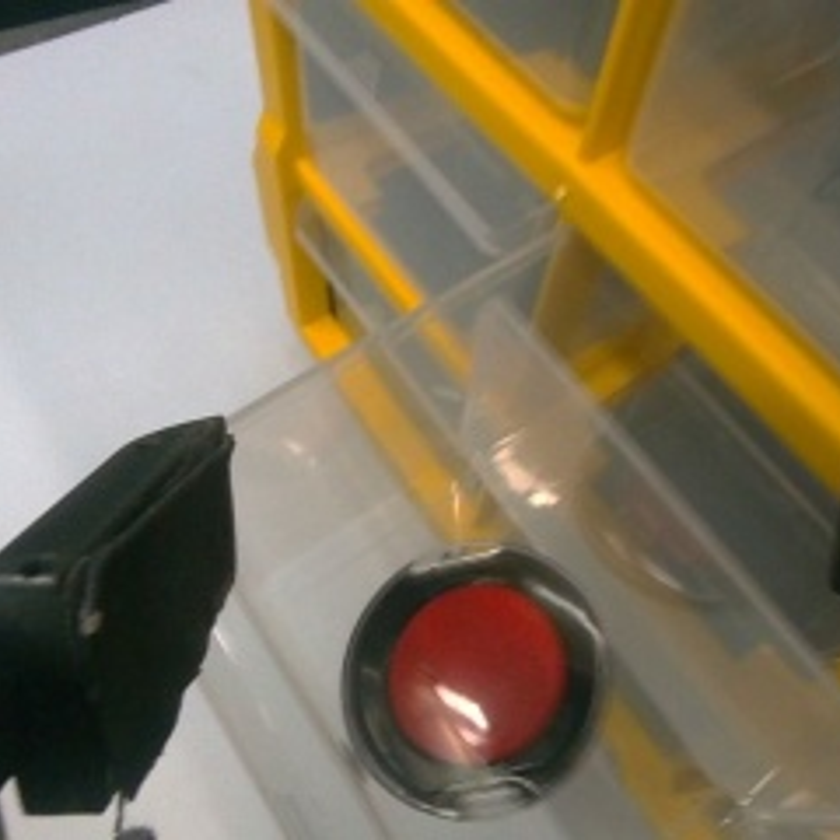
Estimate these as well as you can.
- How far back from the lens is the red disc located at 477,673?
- 180 mm
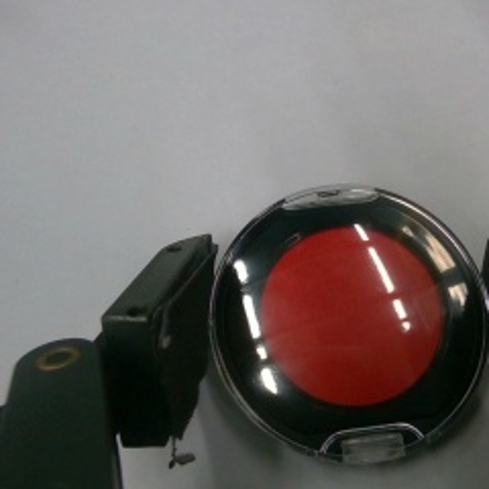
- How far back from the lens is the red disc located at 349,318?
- 84 mm
